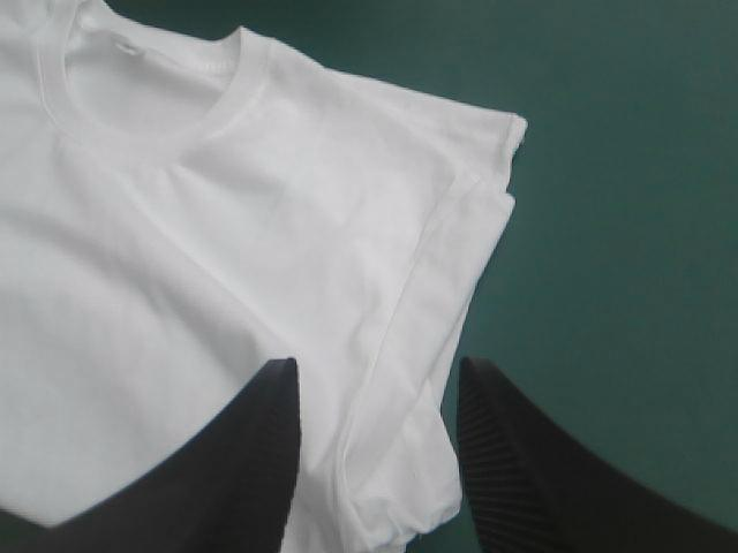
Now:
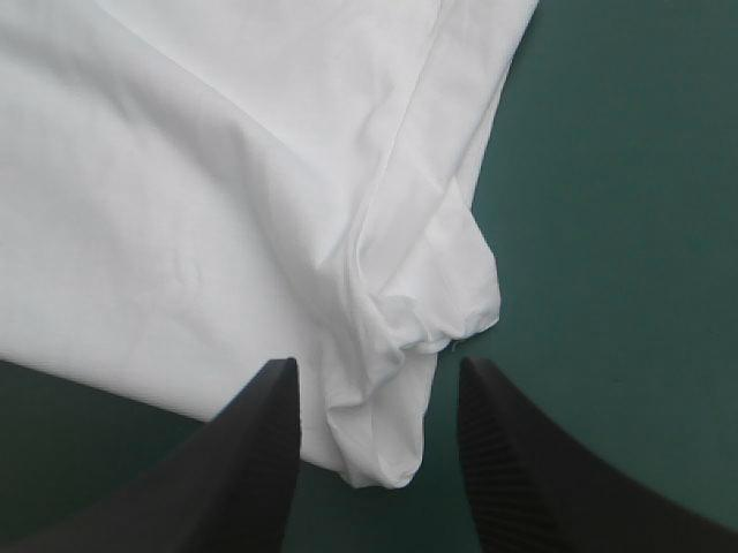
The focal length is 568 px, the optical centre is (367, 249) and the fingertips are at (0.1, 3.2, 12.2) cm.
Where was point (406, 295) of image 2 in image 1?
[382, 495]
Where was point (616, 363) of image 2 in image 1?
out of view
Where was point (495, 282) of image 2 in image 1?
[457, 481]
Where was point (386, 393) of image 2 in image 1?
out of view
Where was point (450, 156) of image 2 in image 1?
[424, 362]
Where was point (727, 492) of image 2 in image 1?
out of view
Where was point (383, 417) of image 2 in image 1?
out of view
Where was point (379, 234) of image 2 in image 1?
[363, 440]
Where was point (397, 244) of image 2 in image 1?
[377, 444]
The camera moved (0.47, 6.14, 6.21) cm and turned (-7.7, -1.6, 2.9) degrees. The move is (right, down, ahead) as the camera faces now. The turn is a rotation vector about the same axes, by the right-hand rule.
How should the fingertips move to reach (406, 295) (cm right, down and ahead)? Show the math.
In image 1: (382, 495)
Lens distortion: small
With the camera's turn undone = (382, 495) rotated by (7.7, 1.6, -2.9) degrees = (407, 408)
Disparity in y = 408 - 295 = 113 px
Pixels from centre = 408 - 249 = 159 px
Depth = (focal length * move down - pixels from centre * move ahead) / disparity = (568 * 6.14 - 159 * 6.21) / 113 = (3487.52 - 987.39) / 113 = 2500.13 / 113 = 22.1 cm
Right of the camera = (x - centre x) * depth / focal length = (406 - 367) * 22.1 / 568 = 1.5 cm
Down from the camera = (y - centre y) * depth / focal length = (295 - 249) * 22.1 / 568 = 1.8 cm
Offset = (right, down, depth) - fingertips = (1.5, 1.8, 22.1) - (0.1, 3.2, 12.2) = (1.4, -1.4, 9.9) cm
Is that point where the fingertips would close? no
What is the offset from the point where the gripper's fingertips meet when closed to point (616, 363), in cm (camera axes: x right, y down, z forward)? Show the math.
In image 1: out of view, so can't triangulate
Estimated depth ≈ 23.6 cm
Right of the camera ≈ 10.2 cm
Down from the camera ≈ 4.7 cm
Offset = (right, down, depth) - fingertips = (10.2, 4.7, 23.6) - (0.1, 3.2, 12.2) = (10.1, 1.5, 11.4) cm
Is that point where the fingertips would close? no
